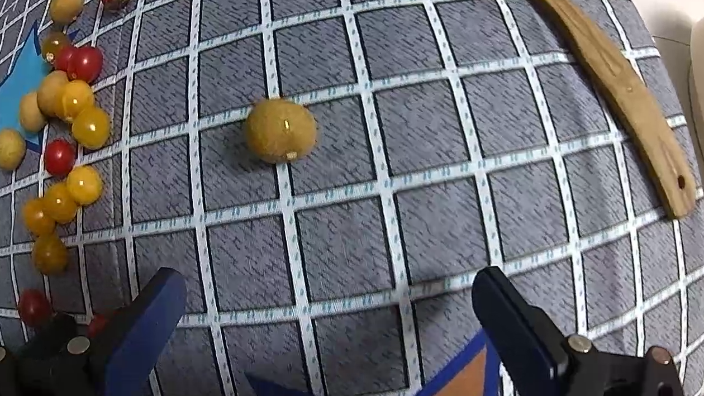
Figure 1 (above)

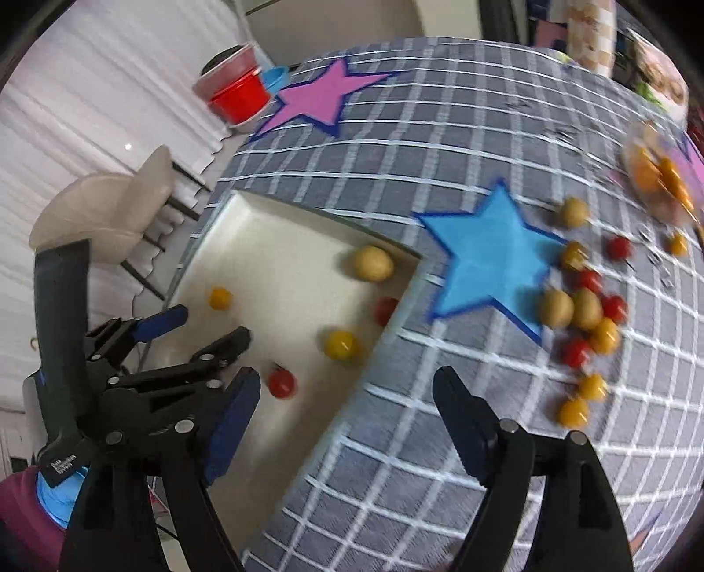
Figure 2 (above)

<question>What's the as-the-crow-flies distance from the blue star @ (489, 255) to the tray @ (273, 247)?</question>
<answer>around 7.2 in</answer>
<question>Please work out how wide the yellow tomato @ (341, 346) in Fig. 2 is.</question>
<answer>around 1.0 in</answer>
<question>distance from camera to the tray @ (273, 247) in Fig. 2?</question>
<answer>around 9.5 in</answer>
